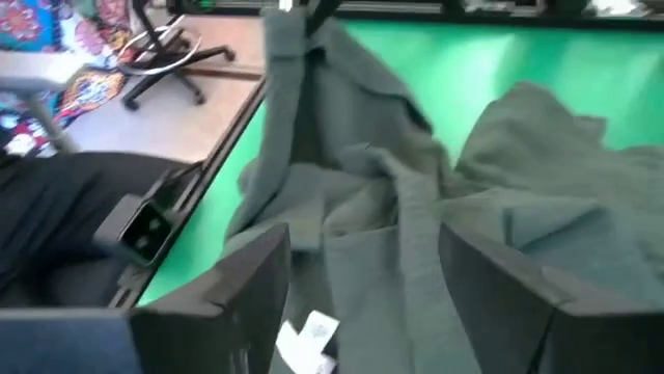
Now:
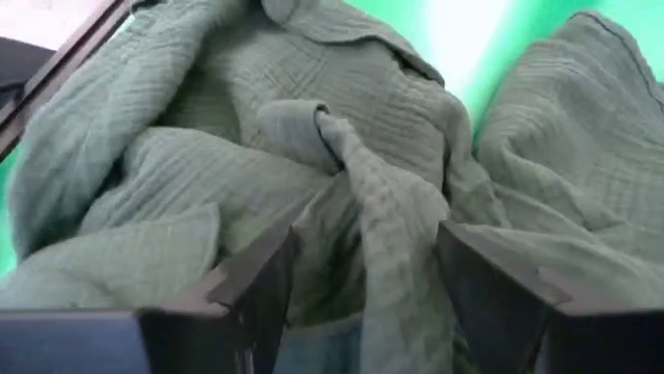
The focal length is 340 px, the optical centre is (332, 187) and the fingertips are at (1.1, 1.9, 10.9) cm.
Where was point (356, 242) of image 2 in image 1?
[393, 201]
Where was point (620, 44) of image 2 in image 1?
[546, 95]
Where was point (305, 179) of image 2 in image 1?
[363, 182]
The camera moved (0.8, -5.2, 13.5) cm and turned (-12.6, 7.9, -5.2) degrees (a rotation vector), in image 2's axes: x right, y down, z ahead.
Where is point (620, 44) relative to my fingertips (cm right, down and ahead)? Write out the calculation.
Match in image 1: (546, 95)
Lens distortion: small
Without the rotation = (546, 95) rotated by (12.6, -7.9, 5.2) degrees = (510, 38)
Disparity in x = 510 - 620 = -110 px
Pixels from centre = 510 - 332 = 178 px
Depth = (focal length * move right - pixels from centre * move ahead) / disparity = (340 * 0.8 - 178 * 13.5) / (-110) = (272 - 2403) / (-110) = -2131 / (-110) = 19.4 cm
Right of the camera ≈ 16.7 cm
Down from the camera ≈ -8.3 cm
Offset = (right, down, depth) - fingertips = (16.7, -8.3, 19.4) - (1.1, 1.9, 10.9) = (15.6, -10.2, 8.5) cm
If I closed now, would that point be between the fingertips? no
